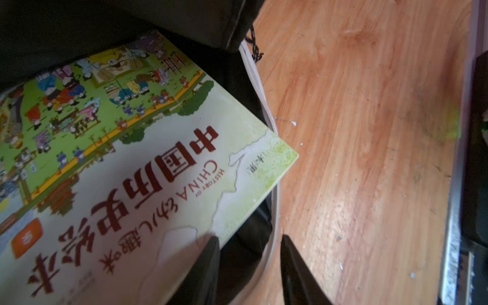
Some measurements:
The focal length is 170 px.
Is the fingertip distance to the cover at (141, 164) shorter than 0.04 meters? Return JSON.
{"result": false}

